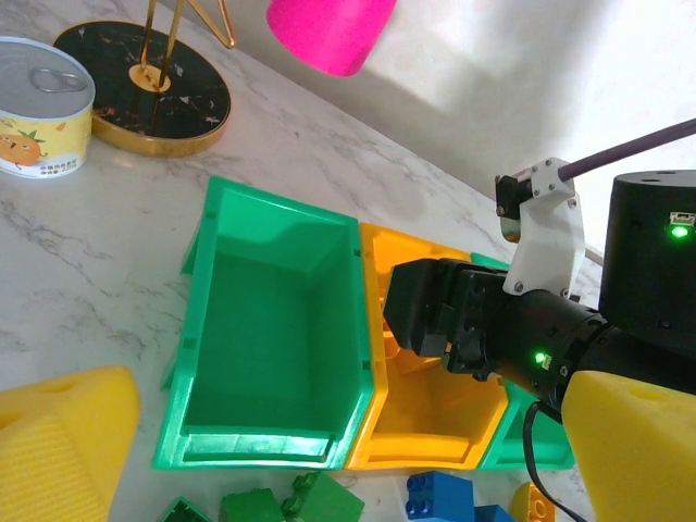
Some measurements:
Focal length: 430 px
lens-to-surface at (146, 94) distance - 38.1 cm
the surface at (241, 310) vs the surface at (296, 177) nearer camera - the surface at (241, 310)
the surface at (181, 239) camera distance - 34.9 cm
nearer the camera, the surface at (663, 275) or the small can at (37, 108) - the surface at (663, 275)
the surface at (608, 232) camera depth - 17.3 cm
